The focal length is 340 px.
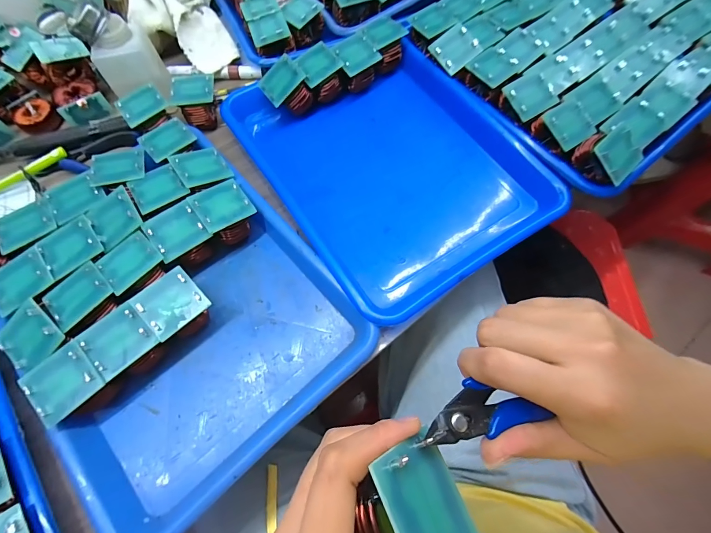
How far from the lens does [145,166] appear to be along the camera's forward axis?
345 mm

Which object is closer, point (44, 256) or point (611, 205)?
point (44, 256)

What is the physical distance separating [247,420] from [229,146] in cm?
30.6

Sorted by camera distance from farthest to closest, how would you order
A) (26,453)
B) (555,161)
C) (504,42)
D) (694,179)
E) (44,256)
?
(694,179) → (504,42) → (555,161) → (44,256) → (26,453)

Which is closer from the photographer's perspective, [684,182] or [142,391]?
[142,391]

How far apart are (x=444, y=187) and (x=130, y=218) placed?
31.4 cm

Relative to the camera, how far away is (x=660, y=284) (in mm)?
1379

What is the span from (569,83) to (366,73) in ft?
0.765

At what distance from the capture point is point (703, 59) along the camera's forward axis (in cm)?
38.6

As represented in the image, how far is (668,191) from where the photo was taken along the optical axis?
44.07 inches

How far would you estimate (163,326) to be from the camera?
10.71 inches

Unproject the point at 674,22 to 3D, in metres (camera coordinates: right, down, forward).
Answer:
(0.402, -0.307, 0.426)

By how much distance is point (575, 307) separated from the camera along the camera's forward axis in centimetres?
17.3

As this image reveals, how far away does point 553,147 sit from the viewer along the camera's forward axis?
364 mm

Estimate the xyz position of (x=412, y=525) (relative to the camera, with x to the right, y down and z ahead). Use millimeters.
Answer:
(20, 88, 115)

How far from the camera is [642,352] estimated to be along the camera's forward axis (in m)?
0.160

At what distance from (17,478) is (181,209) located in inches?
8.99

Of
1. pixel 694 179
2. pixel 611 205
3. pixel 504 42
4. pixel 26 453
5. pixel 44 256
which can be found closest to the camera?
pixel 26 453

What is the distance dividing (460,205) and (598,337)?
0.238 metres

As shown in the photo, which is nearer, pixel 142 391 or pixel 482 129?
pixel 142 391

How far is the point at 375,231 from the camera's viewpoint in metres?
0.350

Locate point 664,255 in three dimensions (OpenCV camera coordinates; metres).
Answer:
(1.174, -0.043, 1.286)

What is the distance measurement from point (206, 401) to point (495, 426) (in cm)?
24.1
